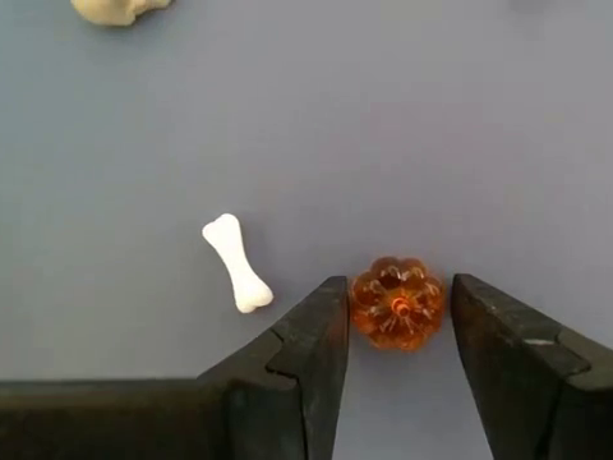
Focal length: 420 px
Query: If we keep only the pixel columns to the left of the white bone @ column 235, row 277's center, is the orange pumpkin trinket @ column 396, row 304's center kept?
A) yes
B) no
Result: B)
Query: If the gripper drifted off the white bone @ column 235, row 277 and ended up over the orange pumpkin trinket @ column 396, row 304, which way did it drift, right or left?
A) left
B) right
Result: B)
